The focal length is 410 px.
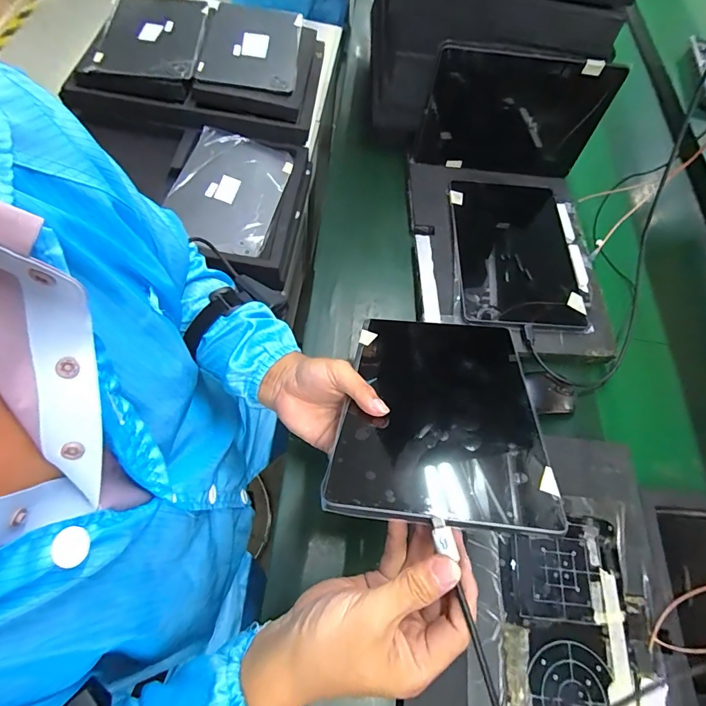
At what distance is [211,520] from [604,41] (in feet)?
2.387

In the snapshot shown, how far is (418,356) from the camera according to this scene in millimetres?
429

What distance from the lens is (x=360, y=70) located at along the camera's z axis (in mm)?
800

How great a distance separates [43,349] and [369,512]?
0.218 metres

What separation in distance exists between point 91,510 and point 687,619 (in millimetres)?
566

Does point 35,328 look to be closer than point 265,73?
Yes

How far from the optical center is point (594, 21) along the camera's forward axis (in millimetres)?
511

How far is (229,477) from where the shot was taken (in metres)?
0.460

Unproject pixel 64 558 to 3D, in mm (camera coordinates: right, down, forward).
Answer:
(-150, 107, 214)

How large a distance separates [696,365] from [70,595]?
0.900 m

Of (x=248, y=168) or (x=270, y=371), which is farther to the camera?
(x=248, y=168)

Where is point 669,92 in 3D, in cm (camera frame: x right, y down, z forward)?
(68.5, -56.4, 88.8)

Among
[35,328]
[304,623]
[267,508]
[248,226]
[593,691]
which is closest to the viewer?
[35,328]

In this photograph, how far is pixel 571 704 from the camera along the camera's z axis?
14.58 inches

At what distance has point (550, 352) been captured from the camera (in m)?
0.534

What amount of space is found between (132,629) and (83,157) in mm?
316

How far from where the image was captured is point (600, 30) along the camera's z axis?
19.97 inches

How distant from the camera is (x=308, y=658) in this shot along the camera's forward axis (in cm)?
25.4

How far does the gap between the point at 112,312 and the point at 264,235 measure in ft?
1.495

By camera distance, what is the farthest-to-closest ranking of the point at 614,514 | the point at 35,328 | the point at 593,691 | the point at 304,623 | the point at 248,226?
the point at 248,226 → the point at 614,514 → the point at 593,691 → the point at 304,623 → the point at 35,328

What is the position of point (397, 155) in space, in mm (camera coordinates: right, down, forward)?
(77, -342, 713)

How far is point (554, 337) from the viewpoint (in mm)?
540

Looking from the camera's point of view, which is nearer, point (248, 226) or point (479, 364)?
point (479, 364)
